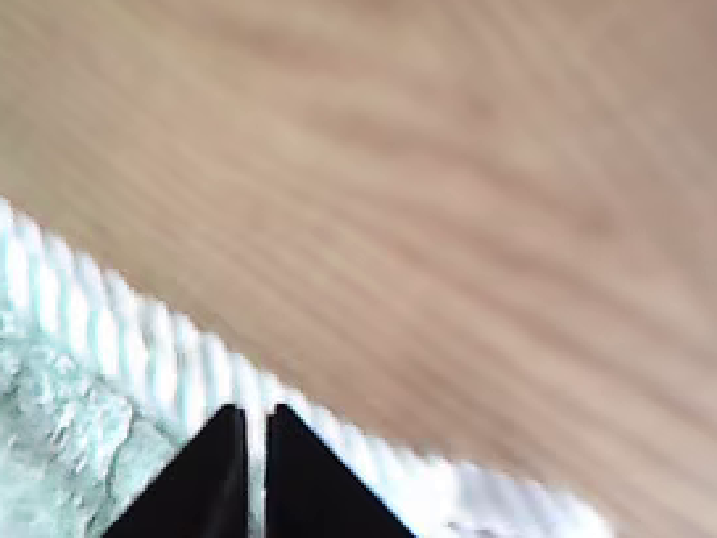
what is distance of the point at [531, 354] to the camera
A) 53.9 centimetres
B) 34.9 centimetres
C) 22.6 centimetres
C
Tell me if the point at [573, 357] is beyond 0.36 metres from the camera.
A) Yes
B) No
B
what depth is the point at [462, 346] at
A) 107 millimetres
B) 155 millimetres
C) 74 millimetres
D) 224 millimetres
D
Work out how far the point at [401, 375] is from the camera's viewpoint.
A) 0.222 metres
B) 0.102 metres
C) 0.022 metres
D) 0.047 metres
A
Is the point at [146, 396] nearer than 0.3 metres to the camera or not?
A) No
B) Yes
B
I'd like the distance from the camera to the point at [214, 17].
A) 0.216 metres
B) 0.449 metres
A
